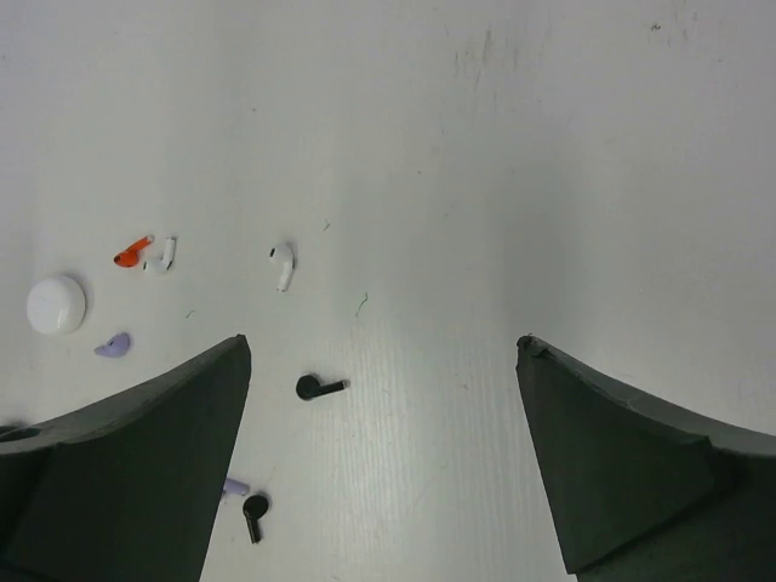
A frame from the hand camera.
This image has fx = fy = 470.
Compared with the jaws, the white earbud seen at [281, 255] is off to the left.
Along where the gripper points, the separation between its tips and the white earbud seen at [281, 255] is 143 millimeters.
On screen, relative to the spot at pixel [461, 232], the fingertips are lower.
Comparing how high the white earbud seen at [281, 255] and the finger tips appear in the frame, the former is higher.
